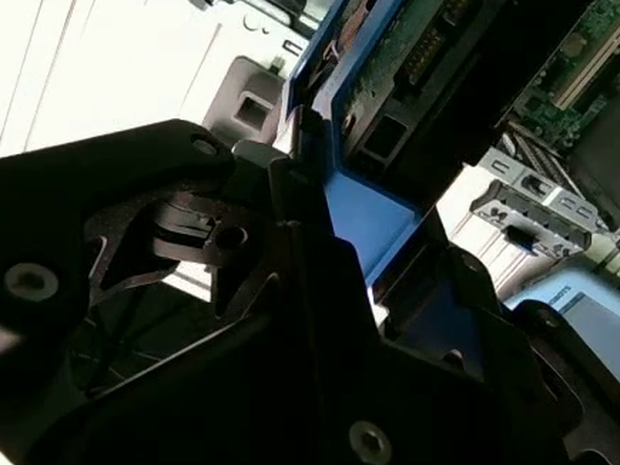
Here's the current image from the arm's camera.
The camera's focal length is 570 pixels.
**Compute the depth of point column 180, row 107 in camera coordinates.**
~519 mm

**Between point column 163, row 171 and point column 533, row 377, how far is it?**
~71 mm

**nearer the camera? point column 386, row 303 or point column 163, row 171**
point column 163, row 171

**Depth reading at point column 384, row 297?**
~138 mm

**How far into the scene is point column 533, row 377, counting from the camera?**
~95 mm

